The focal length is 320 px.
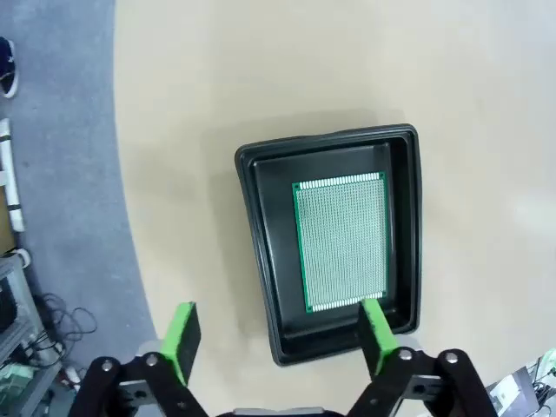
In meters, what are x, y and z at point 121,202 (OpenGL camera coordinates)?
(-0.580, 0.035, -1.054)

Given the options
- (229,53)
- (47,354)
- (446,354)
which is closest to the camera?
(446,354)

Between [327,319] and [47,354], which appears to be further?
[47,354]

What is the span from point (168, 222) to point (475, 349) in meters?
0.400

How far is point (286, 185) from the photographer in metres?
0.243

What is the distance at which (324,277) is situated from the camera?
26.8 cm

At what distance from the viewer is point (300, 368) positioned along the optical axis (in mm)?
295

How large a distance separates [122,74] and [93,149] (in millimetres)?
972

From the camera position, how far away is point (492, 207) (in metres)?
0.277

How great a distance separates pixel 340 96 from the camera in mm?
233

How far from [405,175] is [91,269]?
1.251 m

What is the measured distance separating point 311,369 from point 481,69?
0.352 m

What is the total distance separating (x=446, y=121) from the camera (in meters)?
0.248

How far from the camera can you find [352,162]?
244 millimetres

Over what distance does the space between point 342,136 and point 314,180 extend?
4.6cm

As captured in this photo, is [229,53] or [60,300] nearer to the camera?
[229,53]

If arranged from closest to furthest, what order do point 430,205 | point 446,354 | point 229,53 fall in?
point 446,354, point 229,53, point 430,205

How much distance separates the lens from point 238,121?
0.228m

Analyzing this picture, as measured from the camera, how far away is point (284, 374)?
295mm

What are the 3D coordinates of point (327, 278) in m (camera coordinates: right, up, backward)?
(0.043, -0.058, -0.269)

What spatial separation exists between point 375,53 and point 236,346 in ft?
0.952

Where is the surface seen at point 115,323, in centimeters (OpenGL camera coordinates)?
(-70.6, -48.2, -117.2)

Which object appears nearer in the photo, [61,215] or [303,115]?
[303,115]
